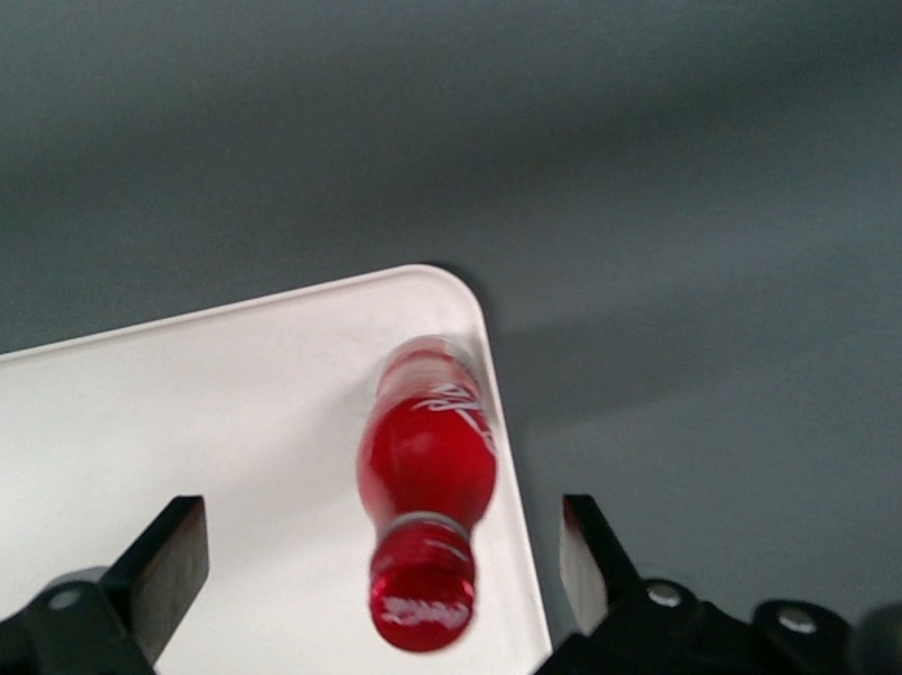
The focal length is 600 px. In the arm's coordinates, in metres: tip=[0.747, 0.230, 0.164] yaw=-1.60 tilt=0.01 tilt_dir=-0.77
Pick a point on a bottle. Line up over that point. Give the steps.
Bottle: at (427, 449)
Spot straight below the gripper: (386, 438)
Offset right in the picture ≈ 0.014 m
Offset up in the picture ≈ -0.001 m
Picture right, in the arm's axes = (cos(yaw), sin(yaw)) = (cos(-1.60), sin(-1.60)) = (-0.029, -1.000)
Picture up, in the arm's axes = (-sin(yaw), cos(yaw)) = (1.000, -0.029)
Move = offset right × picture right + offset up × picture up = 0.014 × (-0.029, -1.000) + (-0.001) × (1.000, -0.029) = (-0.001, -0.014) m
Target = tip + move = (0.747, 0.230) + (-0.001, -0.014) = (0.746, 0.216) m
Distance to move = √((-0.001)² + (-0.014)²) = 0.014 m
Lined up to begin with (within 0.02 m)? 0.014 < 0.02, so yes
